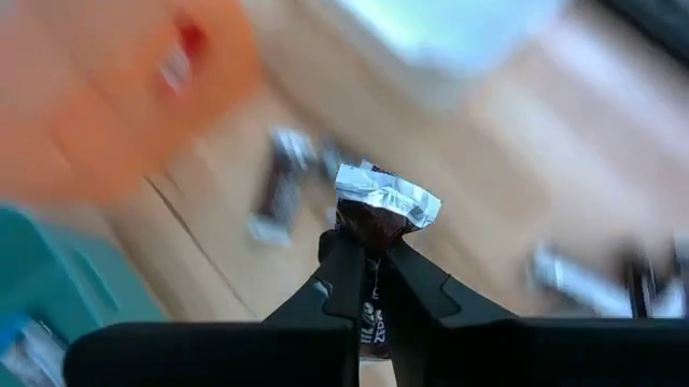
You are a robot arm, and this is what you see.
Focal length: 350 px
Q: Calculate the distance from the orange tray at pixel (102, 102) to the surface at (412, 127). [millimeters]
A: 254 mm
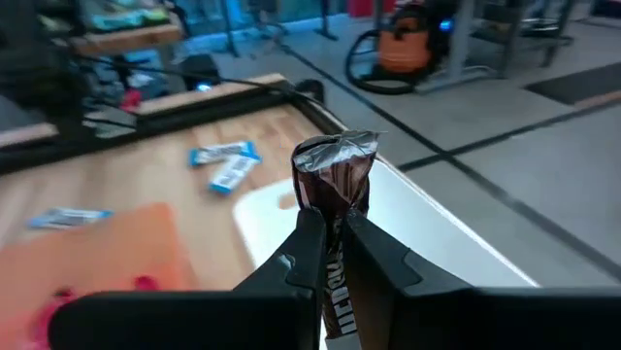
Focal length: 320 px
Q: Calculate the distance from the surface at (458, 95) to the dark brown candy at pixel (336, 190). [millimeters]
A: 2873 mm
